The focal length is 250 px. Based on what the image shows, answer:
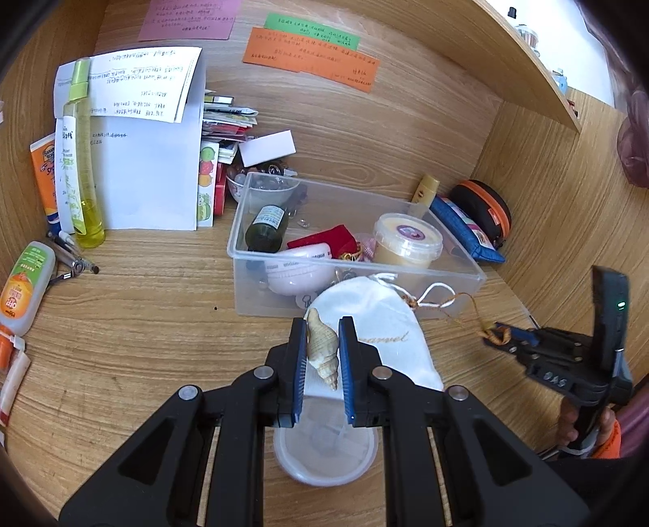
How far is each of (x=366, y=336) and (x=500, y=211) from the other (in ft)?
1.34

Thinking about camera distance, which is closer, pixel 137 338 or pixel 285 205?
pixel 137 338

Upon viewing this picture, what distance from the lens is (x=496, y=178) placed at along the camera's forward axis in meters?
0.43

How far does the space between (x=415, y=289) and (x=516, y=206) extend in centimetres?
37.8

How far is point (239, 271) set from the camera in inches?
6.87

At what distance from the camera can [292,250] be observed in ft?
0.67

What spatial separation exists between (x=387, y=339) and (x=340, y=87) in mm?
368

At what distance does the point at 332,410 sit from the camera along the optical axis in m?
0.14

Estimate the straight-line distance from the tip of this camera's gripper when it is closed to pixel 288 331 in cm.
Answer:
9.3

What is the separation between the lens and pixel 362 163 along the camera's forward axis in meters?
0.43

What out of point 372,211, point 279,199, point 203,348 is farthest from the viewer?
point 372,211

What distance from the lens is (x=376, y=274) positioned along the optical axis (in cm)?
19.2

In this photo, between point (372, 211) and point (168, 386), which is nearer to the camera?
point (168, 386)

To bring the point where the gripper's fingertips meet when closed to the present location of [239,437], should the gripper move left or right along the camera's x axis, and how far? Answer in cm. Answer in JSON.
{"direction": "left", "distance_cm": 2.0}

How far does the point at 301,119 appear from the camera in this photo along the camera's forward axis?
1.142 feet

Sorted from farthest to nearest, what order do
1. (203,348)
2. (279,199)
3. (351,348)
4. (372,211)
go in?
1. (372,211)
2. (279,199)
3. (203,348)
4. (351,348)

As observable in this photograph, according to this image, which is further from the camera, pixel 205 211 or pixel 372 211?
pixel 372 211

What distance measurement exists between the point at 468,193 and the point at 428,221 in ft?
0.65

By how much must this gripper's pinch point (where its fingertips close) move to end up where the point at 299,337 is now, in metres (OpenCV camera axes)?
(-0.010, -0.004, -0.034)

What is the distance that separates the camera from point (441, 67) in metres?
0.32

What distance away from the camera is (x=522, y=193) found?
1.219 feet

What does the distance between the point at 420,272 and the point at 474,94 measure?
454mm

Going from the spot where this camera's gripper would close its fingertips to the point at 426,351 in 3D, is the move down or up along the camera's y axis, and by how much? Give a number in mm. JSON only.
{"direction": "down", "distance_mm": 28}

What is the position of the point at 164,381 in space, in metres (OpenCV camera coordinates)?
(-0.118, 0.089, 0.140)

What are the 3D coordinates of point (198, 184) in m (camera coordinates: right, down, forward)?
(-0.148, -0.090, 0.256)

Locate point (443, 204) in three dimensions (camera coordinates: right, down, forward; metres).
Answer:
(0.240, -0.116, 0.452)

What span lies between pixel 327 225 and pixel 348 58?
0.27 meters
